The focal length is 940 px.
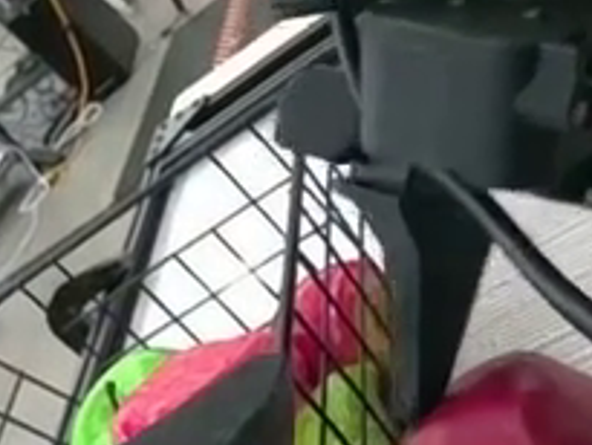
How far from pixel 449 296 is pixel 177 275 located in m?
0.41

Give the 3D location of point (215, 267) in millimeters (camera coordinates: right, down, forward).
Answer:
(-52, 30, 642)

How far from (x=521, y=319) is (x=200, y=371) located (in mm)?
139

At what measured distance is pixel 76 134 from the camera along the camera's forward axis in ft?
14.40

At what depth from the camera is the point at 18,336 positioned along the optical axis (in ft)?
10.66

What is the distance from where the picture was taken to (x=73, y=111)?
14.906 ft

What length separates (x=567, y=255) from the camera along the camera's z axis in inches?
15.96

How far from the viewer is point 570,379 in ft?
0.91

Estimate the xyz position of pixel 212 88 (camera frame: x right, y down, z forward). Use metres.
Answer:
(-0.073, -0.122, 0.868)

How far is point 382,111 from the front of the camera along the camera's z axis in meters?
0.21

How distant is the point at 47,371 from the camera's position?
289.5cm

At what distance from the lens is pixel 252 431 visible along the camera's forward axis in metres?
0.09

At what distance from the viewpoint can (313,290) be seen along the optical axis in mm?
406

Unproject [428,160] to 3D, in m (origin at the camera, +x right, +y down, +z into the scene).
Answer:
(0.030, -0.014, 0.204)
